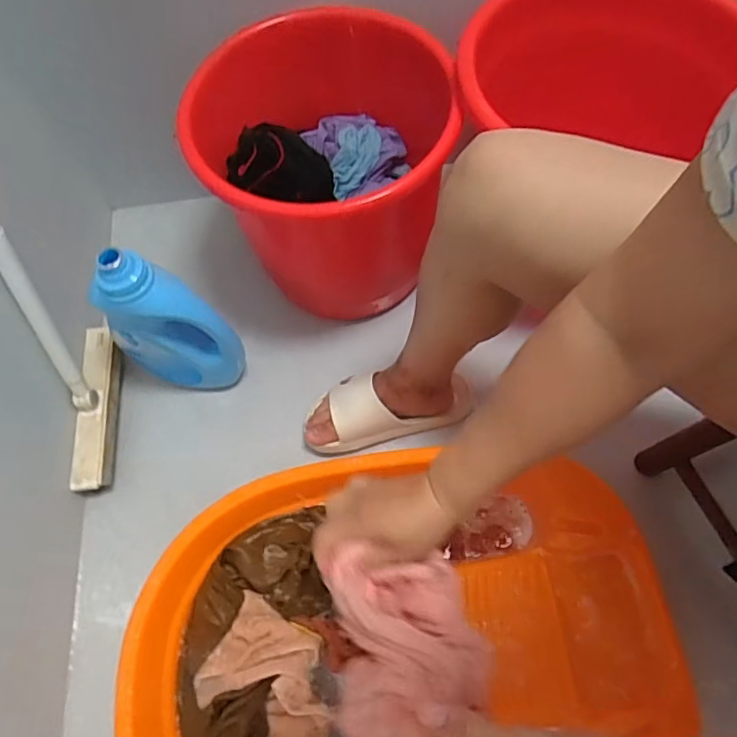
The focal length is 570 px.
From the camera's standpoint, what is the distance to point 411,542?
0.471m

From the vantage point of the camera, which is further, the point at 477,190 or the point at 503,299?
the point at 503,299

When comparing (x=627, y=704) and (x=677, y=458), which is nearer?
(x=627, y=704)

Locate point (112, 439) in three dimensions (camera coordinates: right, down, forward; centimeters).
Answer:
(-36.1, 10.0, 82.0)

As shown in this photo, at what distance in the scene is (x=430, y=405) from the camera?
0.785 metres

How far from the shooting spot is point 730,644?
682mm

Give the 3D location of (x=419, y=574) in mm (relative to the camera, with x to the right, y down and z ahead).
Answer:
(43, 174, 480)

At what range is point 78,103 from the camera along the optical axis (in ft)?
2.845

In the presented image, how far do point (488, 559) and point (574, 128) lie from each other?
605 millimetres

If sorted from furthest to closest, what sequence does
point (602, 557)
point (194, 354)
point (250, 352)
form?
point (250, 352) > point (194, 354) > point (602, 557)

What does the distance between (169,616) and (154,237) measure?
29.63 inches

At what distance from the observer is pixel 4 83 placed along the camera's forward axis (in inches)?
32.08

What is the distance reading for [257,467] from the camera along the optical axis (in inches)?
35.15

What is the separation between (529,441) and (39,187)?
3.071ft

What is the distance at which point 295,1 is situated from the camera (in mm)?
791

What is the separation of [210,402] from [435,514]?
51.1 centimetres

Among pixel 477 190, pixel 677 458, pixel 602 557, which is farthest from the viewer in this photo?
pixel 677 458

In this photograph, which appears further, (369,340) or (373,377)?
(369,340)

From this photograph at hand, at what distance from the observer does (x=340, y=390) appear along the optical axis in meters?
0.813

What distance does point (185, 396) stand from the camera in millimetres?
875

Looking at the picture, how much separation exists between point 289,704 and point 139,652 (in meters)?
0.163

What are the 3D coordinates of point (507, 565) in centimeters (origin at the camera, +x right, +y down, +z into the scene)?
(15.2, 21.5, 61.7)

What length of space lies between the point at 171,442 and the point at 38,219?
1.587 ft
